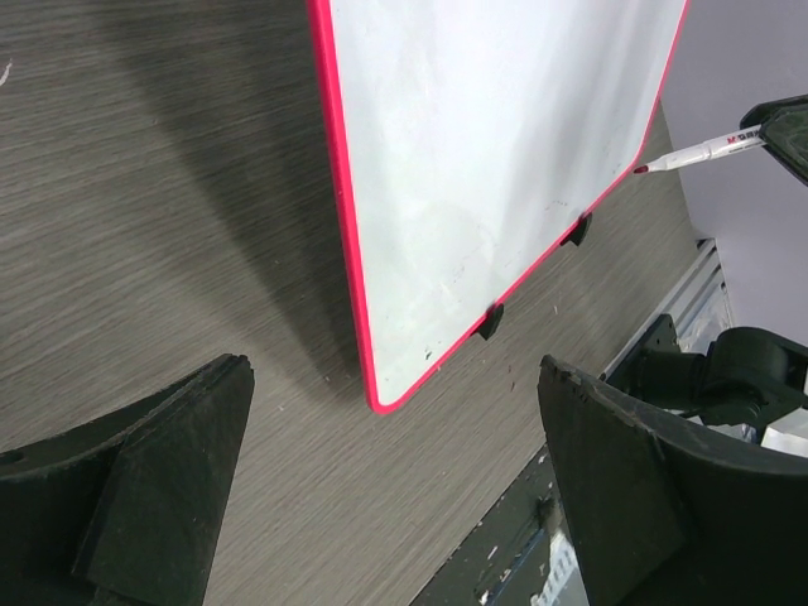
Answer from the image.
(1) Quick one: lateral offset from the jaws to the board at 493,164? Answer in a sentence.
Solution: I'd say 5.4cm right.
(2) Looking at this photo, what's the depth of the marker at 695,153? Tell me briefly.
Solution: Roughly 25.2cm.
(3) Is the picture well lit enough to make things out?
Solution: Yes, it is lit well enough to see things clearly, with a soft shadow on the table.
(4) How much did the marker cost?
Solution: Can't tell from the photo.
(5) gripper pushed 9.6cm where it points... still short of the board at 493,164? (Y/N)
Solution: Y.
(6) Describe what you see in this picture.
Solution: A whiteboard with a pinkish-red edge stands over a grey wood-grain surface, with a gripper's dark jaws in the foreground and another gripper holding a red-tipped marker at the right.
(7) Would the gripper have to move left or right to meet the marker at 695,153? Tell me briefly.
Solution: Going by the photo, right.
